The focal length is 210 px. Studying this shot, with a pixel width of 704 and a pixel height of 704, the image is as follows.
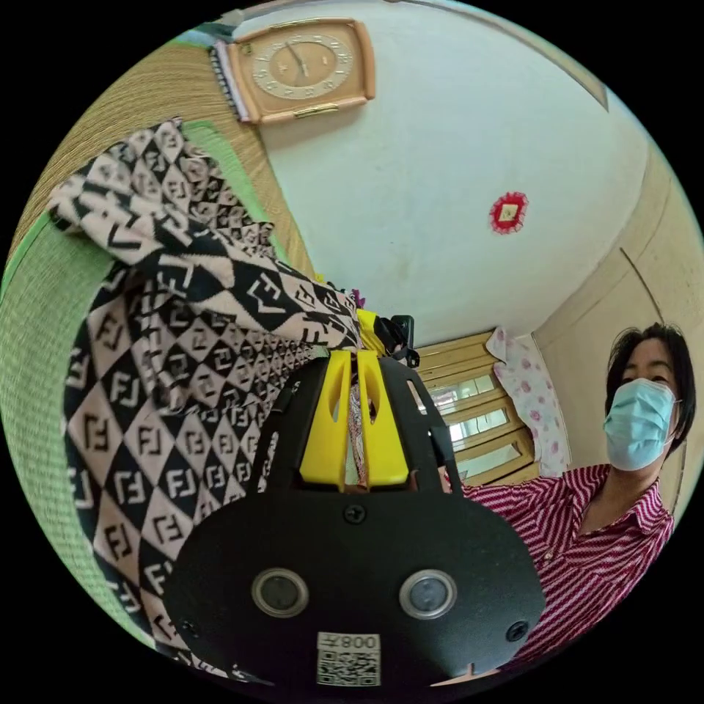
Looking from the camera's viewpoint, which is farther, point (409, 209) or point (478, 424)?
point (478, 424)

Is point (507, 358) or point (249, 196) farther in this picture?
point (507, 358)

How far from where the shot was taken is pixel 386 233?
2.755 feet

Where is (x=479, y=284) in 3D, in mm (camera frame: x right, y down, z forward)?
(922, -562, 1335)

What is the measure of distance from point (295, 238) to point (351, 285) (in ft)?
1.71

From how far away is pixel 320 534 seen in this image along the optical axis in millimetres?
42

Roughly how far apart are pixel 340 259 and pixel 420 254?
428 millimetres

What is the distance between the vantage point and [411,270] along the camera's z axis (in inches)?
43.46

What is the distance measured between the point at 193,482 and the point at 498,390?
8.765 ft

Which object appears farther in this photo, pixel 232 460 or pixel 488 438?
pixel 488 438

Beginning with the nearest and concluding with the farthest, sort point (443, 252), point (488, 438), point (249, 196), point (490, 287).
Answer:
point (249, 196)
point (443, 252)
point (490, 287)
point (488, 438)

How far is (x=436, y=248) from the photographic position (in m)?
0.97

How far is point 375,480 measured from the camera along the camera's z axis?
0.205 feet

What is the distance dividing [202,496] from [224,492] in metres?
0.03

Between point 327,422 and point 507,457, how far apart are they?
104.23 inches

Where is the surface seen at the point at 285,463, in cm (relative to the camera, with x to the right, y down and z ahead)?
(-2.5, 3.7, 6.5)

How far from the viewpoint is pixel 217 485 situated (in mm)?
148

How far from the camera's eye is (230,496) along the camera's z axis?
6.28 inches

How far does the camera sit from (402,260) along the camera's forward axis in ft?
3.35

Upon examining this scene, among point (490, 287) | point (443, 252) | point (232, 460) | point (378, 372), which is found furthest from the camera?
point (490, 287)

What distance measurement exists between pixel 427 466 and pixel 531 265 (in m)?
1.88

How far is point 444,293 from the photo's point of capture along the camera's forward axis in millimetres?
1380

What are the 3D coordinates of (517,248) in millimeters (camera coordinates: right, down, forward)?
(1052, -729, 988)
